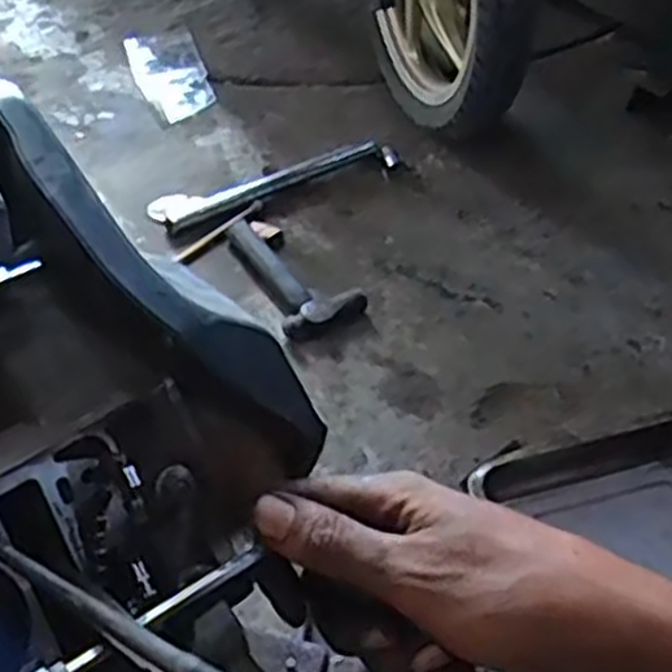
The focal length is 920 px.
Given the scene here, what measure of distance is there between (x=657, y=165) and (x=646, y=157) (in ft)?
0.070

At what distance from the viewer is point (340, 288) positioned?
1.140m

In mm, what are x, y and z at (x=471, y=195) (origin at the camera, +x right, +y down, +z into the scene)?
(186, -194, 1265)

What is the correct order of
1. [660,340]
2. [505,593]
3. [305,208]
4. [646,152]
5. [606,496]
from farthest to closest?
[646,152], [305,208], [660,340], [606,496], [505,593]

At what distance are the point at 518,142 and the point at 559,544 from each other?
107.8 centimetres

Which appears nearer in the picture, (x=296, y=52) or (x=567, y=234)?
(x=567, y=234)

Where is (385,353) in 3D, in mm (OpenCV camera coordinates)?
(58, 20, 1075)

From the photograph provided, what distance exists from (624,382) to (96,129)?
81.6cm

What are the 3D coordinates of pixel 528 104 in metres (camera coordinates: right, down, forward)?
(0.289, -0.349, 1.379)

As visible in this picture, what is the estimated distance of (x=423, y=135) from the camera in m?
1.334

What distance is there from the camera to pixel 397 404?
3.360 feet

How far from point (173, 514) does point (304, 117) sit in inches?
41.98

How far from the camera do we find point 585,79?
1.413 m

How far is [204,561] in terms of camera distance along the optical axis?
0.387m

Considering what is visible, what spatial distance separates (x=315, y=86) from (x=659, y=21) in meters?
0.610

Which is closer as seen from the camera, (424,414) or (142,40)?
(424,414)

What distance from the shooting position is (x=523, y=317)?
3.719 feet

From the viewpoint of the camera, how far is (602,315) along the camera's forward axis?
1.139 meters

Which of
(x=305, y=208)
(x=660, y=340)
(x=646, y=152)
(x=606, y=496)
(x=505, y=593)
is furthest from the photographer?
(x=646, y=152)

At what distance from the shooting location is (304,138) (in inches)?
52.13

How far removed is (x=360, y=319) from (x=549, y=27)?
0.787 meters

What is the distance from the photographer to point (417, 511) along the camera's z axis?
343 mm
